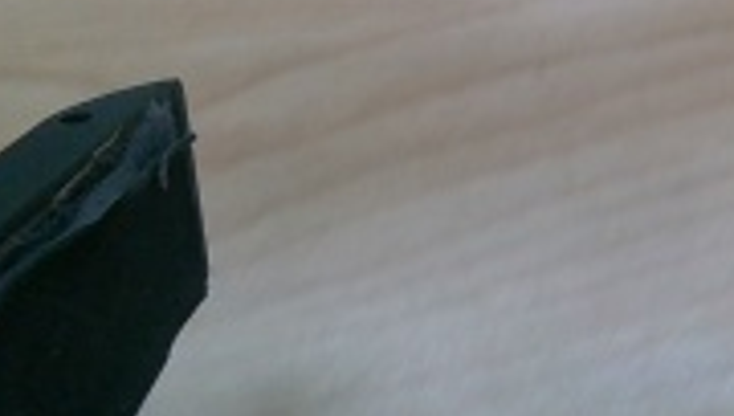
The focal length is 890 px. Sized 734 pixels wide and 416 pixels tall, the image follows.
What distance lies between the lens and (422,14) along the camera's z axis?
0.159 metres

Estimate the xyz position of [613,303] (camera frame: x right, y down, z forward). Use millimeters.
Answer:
(37, 14, 131)

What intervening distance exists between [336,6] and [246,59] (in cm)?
1.9

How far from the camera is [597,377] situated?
12.7 centimetres

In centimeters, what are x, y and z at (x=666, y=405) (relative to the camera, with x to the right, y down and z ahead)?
(4.2, 2.8, 12.3)

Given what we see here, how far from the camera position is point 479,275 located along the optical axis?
0.137 metres

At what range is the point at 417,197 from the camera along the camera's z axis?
14.3 cm

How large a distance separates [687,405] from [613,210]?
3.2cm

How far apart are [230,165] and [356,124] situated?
0.069 ft

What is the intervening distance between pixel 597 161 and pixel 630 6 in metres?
0.034

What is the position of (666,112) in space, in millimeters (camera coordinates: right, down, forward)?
(51, -16, 144)

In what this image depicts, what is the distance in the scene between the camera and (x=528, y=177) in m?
0.143

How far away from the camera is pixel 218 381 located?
135 mm

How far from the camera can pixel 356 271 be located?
14.0 centimetres

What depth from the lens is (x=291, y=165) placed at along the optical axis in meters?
0.148

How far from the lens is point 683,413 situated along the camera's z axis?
122 mm
